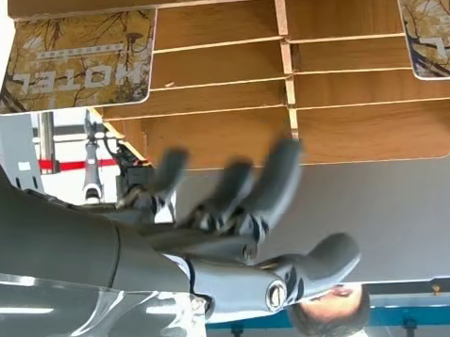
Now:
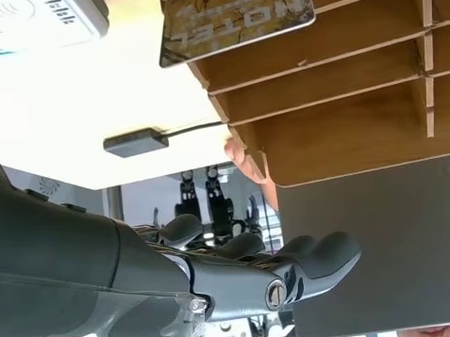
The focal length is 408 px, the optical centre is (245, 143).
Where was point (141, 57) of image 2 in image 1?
hidden
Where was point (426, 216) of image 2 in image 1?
[301, 192]
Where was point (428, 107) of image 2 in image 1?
[293, 128]
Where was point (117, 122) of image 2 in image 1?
hidden
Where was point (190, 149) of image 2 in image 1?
hidden
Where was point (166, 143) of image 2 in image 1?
hidden
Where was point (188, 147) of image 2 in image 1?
hidden
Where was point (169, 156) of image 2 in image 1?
hidden
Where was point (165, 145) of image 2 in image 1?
hidden
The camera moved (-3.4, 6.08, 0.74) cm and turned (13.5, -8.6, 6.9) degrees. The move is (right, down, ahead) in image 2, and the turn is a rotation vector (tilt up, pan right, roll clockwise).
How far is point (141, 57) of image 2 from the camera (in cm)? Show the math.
Match in image 1: hidden, so can't triangulate
Depth by eye ~ 35.3 cm
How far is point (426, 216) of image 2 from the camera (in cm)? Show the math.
Match in image 1: (301, 192)
Lens distortion: small
Corrected for the turn = (301, 192) rotated by (-13.5, 8.6, -6.9) degrees = (383, 286)
Parallax in y = 286 - 216 = 70 px
Pixels from centre = 286 - 143 = 143 px
Depth = (focal length * move down - pixels from centre * move ahead) / parallax = (408 * 6.08 - 143 * 0.74) / 70 = (2480.64 - 105.82) / 70 = 2374.82 / 70 = 33.9 cm
